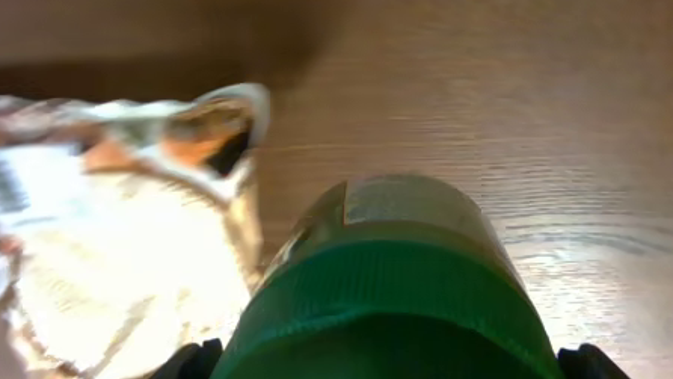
In the real scene, the spot at pixel <282, 52> and the spot at pixel <177, 139> are separated by 6 centimetres, point to point.
In this image, the depth of the spot at pixel <296, 40> is roughly 22 centimetres.
Relative to the camera, the spot at pixel <177, 139> sits at a depth of 22 centimetres.
Measured from the camera, the spot at pixel <596, 240> is 25 centimetres away.
